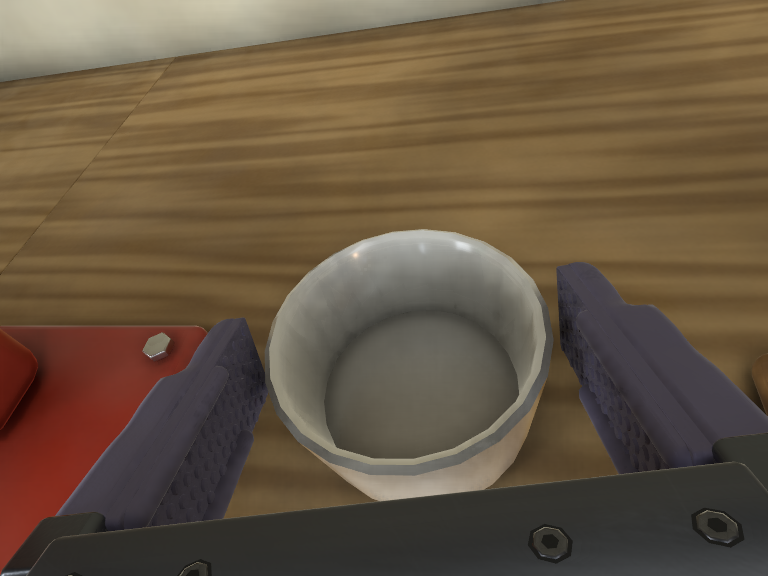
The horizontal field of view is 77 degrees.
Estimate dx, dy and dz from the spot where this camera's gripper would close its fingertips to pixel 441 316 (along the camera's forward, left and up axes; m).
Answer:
(0.034, -0.016, 0.003)

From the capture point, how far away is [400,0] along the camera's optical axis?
36.5 centimetres

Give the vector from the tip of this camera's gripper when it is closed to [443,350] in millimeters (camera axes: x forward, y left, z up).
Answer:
(24, -16, -9)

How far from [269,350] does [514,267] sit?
0.255 feet

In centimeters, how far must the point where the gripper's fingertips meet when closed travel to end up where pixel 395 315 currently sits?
3.9

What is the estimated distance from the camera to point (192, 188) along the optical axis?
11.29 inches

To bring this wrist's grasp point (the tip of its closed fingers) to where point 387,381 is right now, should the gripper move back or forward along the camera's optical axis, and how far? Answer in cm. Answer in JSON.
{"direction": "forward", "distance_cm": 2.1}

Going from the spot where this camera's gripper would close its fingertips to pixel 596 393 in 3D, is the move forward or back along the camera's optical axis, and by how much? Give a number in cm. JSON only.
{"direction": "back", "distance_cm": 3.4}

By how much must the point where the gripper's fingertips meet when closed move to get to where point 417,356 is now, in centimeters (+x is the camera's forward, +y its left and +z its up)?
(2.5, -0.6, -1.2)

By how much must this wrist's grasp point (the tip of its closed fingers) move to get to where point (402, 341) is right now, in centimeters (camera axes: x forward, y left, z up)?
(3.0, -0.1, -0.7)

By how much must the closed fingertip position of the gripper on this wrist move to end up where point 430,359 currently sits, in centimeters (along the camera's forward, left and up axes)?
(2.3, -1.1, -1.2)

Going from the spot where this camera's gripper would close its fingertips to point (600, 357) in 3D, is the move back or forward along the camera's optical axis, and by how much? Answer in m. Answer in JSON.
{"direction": "back", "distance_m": 0.050}

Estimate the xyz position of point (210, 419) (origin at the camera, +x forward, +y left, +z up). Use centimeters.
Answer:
(12.1, 4.3, -3.3)

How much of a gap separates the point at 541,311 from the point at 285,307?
0.078 metres

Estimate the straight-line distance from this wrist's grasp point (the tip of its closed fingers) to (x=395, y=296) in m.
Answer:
0.034

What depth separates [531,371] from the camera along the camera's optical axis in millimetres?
129

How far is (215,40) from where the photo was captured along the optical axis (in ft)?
1.337

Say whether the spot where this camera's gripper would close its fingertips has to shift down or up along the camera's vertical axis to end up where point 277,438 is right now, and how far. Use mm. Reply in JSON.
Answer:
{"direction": "down", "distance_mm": 40}

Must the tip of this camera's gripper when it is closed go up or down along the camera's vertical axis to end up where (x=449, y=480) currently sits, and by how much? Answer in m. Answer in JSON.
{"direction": "down", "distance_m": 0.036}

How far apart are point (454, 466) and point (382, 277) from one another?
3.12 inches
